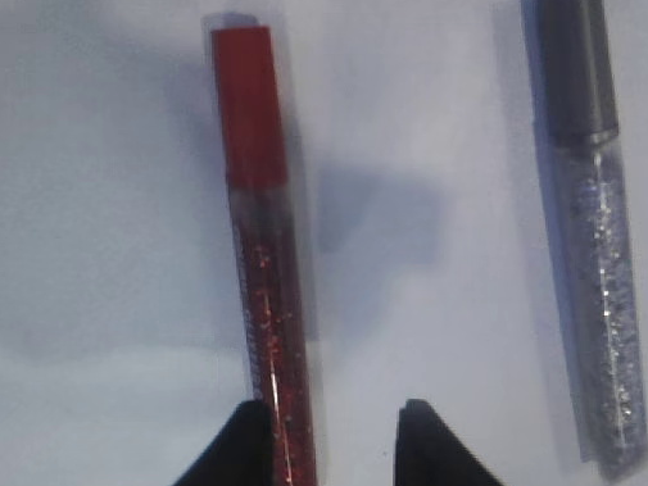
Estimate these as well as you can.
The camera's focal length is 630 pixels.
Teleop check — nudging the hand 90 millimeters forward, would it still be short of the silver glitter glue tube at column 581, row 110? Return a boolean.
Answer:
false
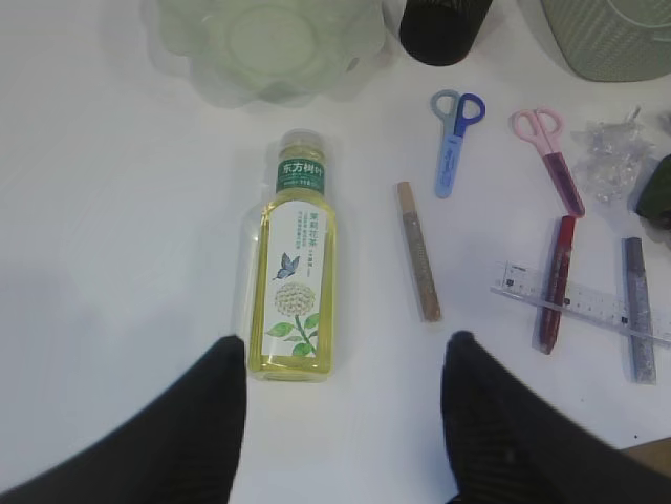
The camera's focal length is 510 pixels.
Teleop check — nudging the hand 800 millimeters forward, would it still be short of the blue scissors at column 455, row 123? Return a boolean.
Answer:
false
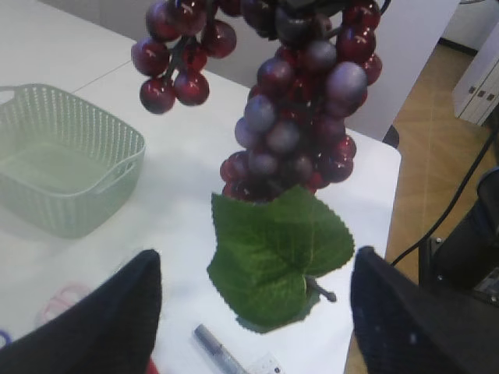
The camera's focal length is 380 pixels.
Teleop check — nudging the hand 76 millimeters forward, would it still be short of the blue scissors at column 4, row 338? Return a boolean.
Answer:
true
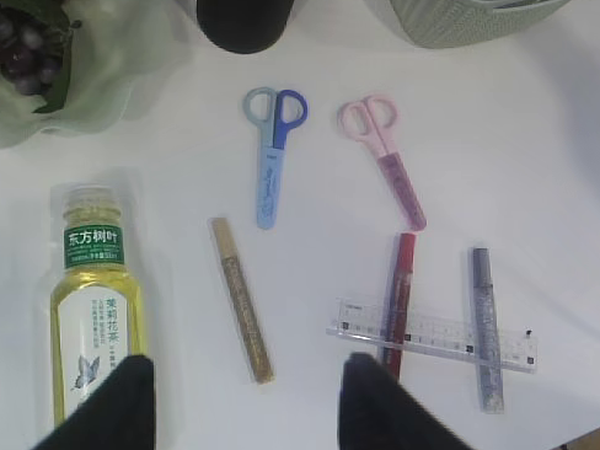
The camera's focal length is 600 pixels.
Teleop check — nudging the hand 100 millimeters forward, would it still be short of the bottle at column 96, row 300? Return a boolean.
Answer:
true
